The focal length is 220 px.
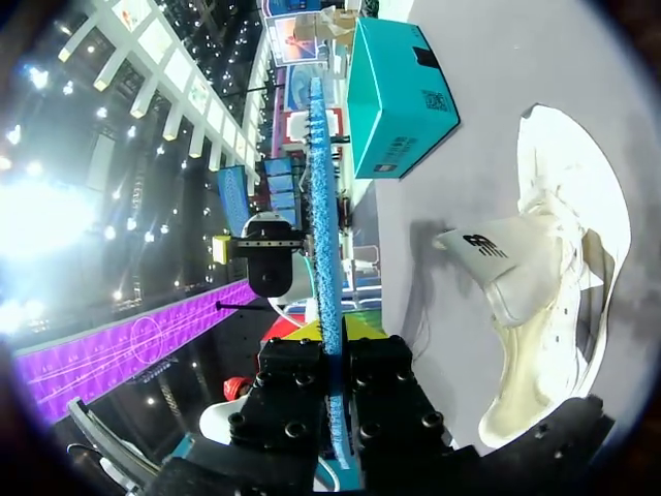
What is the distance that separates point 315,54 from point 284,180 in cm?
470.4

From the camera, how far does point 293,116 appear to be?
7.017 metres

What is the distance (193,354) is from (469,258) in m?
7.941

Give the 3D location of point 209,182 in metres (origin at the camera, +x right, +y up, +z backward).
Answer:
(-4.406, 1.938, -6.622)

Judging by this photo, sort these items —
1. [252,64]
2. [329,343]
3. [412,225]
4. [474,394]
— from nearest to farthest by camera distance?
[329,343], [474,394], [412,225], [252,64]

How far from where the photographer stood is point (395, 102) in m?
0.276

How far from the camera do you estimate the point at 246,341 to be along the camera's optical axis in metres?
6.858

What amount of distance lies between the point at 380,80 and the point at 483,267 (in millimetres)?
327

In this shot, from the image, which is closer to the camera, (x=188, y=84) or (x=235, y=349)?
(x=188, y=84)

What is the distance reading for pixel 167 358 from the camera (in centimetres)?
415.0

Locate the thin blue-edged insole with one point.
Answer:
[326, 259]

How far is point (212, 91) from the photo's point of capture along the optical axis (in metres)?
5.587

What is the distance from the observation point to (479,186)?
0.893ft

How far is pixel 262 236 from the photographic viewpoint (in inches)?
10.95

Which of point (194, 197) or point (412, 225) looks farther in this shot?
point (194, 197)

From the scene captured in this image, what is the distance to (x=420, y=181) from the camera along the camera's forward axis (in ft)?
1.612

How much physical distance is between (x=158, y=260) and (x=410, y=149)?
21.647ft

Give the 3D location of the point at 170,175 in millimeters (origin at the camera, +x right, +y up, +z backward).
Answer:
(-4769, 1818, -4885)
